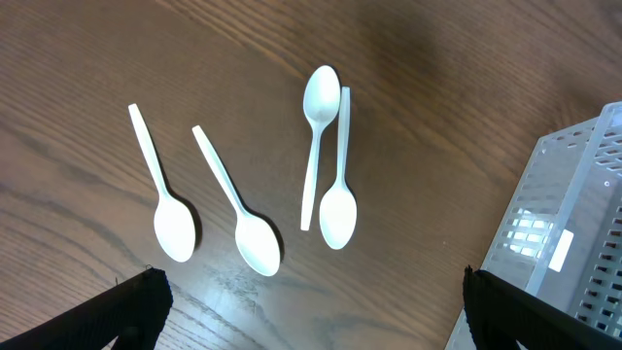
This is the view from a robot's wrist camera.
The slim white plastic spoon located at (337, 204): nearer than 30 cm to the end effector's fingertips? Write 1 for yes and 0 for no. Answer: 1
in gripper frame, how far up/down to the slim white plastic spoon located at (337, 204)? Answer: 9.4 cm down
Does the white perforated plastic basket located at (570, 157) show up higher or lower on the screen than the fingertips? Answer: higher
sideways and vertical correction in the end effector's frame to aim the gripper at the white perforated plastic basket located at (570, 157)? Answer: 23.7 cm right, 3.9 cm down
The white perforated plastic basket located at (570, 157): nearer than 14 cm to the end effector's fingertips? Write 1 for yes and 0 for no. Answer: 0
